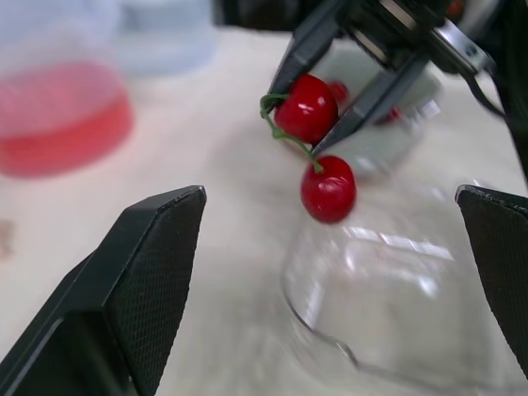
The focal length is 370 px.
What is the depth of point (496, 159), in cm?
41.0
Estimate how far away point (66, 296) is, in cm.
5.6
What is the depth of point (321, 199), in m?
0.153
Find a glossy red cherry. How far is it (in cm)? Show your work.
Location: (329, 188)
Edge pixels: (328, 156), (328, 223)
Apparent size = 223 - 156 = 67 px
Real size ≈ 2.8 cm
Depth = focal length * real size / apparent size = 370 * 2.8 / 67 = 15.5 cm
